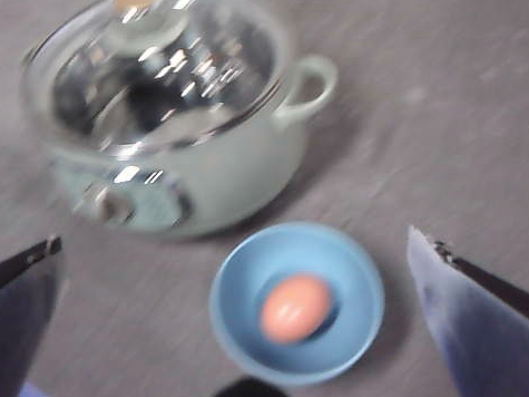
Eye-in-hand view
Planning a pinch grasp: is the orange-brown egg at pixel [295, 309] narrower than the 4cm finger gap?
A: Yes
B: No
B
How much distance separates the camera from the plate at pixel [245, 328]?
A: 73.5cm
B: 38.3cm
B
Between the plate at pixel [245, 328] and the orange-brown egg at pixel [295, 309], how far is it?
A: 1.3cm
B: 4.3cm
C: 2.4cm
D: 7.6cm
B
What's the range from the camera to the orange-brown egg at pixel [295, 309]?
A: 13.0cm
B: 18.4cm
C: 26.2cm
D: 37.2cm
D
